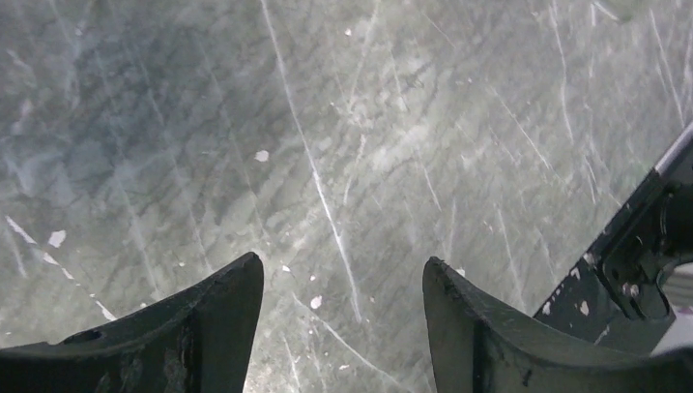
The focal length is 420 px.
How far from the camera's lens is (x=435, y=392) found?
0.938 feet

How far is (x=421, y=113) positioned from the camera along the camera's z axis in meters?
0.288

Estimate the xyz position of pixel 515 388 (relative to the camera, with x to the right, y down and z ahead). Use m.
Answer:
(0.027, 0.030, 0.064)

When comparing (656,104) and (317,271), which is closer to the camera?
(317,271)

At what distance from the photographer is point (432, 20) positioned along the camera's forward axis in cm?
29.3

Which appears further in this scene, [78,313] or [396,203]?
[396,203]

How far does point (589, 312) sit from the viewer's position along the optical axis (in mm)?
338

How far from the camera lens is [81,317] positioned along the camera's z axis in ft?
0.704

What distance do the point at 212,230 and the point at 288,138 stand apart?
70 mm

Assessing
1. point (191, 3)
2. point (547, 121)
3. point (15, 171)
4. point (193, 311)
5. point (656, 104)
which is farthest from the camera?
point (656, 104)

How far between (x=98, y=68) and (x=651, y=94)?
1.432 feet

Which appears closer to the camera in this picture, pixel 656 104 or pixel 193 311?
pixel 193 311

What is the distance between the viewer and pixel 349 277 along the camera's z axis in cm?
26.6

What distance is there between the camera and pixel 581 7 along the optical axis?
13.54 inches

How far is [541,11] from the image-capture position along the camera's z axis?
0.329 meters

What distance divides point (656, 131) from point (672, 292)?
6.07 inches

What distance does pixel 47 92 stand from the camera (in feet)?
0.699

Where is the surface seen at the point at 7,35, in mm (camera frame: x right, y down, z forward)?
(-164, -78, 208)

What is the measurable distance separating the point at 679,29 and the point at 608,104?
0.416 feet

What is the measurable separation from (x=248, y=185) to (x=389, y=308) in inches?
4.76

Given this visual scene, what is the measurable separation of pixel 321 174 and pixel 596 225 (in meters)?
0.245

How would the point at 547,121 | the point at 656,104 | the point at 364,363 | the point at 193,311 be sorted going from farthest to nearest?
the point at 656,104 → the point at 547,121 → the point at 364,363 → the point at 193,311

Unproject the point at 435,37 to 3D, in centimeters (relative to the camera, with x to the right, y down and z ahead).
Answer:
(6.2, -11.1, 29.3)
